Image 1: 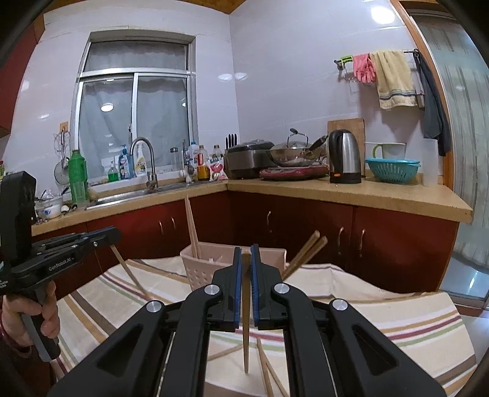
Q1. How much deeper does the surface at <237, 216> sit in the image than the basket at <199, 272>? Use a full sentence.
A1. The surface at <237, 216> is more remote from the camera than the basket at <199, 272> by 744 mm.

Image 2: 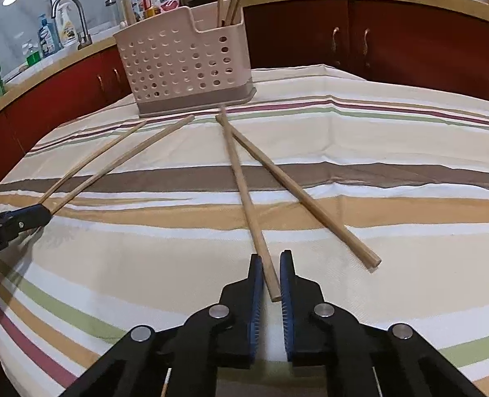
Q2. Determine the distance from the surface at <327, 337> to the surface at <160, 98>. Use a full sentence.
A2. The surface at <327, 337> and the surface at <160, 98> are 356 mm apart.

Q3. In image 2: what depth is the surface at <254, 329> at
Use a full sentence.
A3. Looking through the camera, the surface at <254, 329> is about 69 mm away.

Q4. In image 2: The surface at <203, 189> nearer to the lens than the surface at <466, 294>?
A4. No

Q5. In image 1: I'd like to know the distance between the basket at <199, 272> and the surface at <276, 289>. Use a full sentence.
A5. The segment joining the basket at <199, 272> and the surface at <276, 289> has a length of 265 mm.

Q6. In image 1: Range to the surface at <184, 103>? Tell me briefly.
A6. The scene depth at the surface at <184, 103> is 1548 mm.

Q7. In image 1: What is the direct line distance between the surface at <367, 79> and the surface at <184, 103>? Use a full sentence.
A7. The segment joining the surface at <367, 79> and the surface at <184, 103> has a length of 1550 mm.

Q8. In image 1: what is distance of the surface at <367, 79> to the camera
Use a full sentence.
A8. The estimated depth of the surface at <367, 79> from the camera is 663 mm.

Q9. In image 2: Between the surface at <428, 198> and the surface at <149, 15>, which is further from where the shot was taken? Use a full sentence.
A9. Of the two, the surface at <149, 15> and the surface at <428, 198>, the farther is the surface at <149, 15>.

